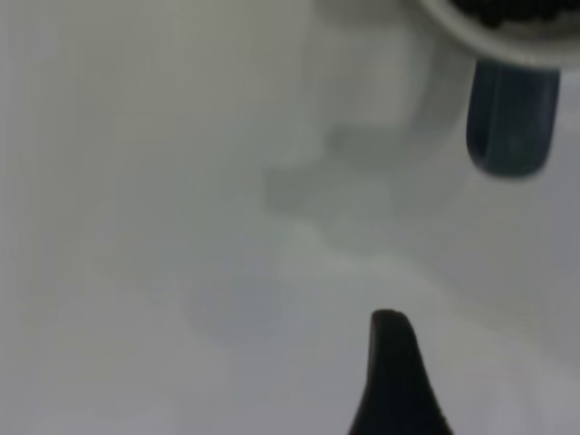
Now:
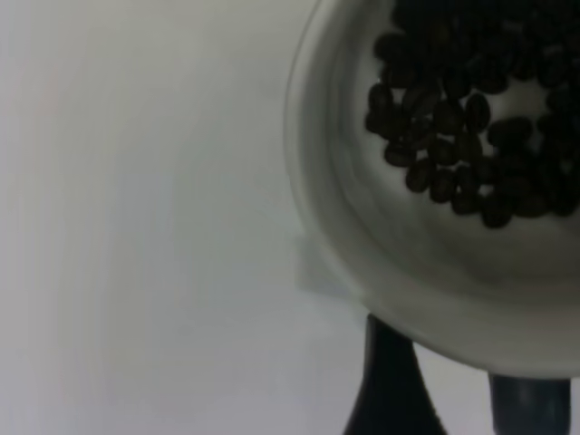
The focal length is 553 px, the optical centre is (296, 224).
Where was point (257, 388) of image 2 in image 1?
[250, 106]
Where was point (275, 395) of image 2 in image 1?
[267, 115]
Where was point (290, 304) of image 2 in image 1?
[300, 12]
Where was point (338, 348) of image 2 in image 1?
[339, 64]
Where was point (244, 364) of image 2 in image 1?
[240, 79]
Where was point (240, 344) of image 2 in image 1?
[240, 56]
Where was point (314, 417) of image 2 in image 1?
[301, 139]
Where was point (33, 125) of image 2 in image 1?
out of view
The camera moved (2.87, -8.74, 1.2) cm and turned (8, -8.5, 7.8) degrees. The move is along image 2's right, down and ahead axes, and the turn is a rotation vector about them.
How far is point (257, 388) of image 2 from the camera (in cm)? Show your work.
In image 1: (250, 106)
Lens distortion: small
With the camera's turn undone = (250, 106) rotated by (-8, 8.5, -7.8) degrees = (322, 187)
Shift in y = 187 − 388 = -201 px
Pixels from centre = 187 − 224 = -37 px
Depth = (focal length × move down − pixels from centre × move ahead) / shift = (553 × (-8.74) − (-37) × 1.2) / (-201) = (-4833.22 − (-44.4)) / (-201) = -4788.82 / (-201) = 23.8 cm
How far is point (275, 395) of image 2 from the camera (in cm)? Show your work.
In image 1: (267, 115)
Lens distortion: small
With the camera's turn undone = (267, 115) rotated by (-8, 8.5, -7.8) degrees = (340, 193)
Shift in y = 193 − 395 = -202 px
Pixels from centre = 193 − 224 = -31 px
Depth = (focal length × move down − pixels from centre × move ahead) / shift = (553 × (-8.74) − (-31) × 1.2) / (-202) = (-4833.22 − (-37.2)) / (-202) = -4796.02 / (-202) = 23.7 cm
